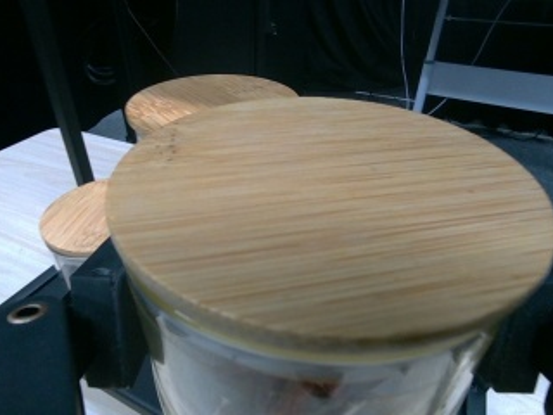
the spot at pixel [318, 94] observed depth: 2.271 m
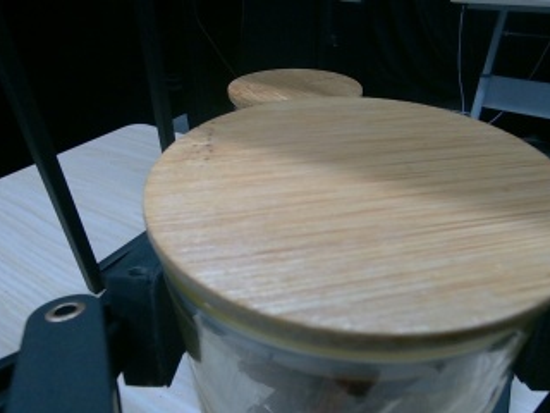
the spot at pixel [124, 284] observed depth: 0.076 m
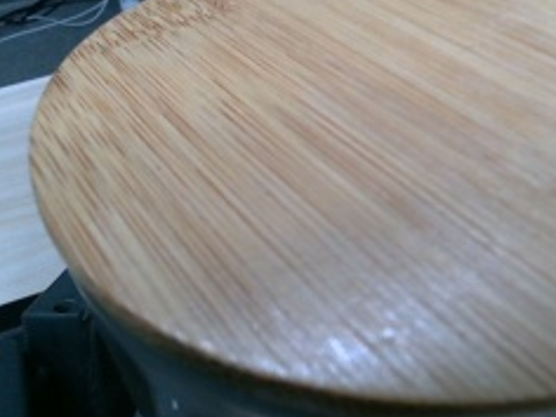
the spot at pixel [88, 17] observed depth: 1.731 m
